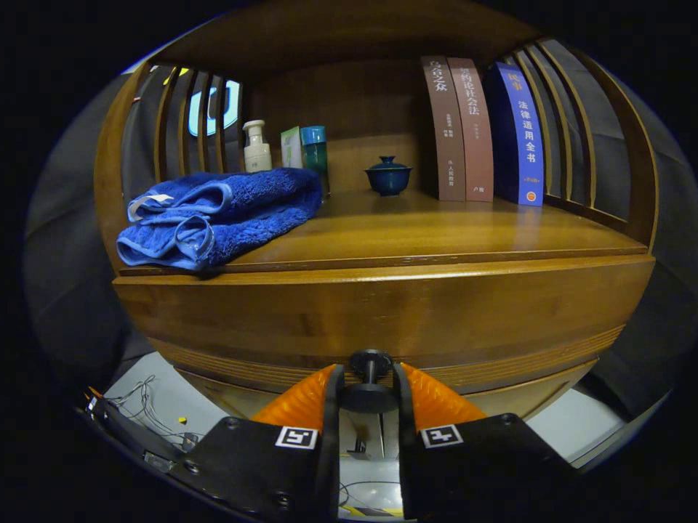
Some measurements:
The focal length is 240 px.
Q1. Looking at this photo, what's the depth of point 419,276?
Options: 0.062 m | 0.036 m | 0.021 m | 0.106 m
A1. 0.106 m

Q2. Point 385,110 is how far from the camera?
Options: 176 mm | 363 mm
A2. 363 mm

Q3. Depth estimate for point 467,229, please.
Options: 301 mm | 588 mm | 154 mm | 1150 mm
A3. 154 mm

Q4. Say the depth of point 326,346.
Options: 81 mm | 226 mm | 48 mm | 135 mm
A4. 135 mm

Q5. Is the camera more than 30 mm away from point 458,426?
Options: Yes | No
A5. Yes

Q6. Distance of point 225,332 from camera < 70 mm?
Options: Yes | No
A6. No

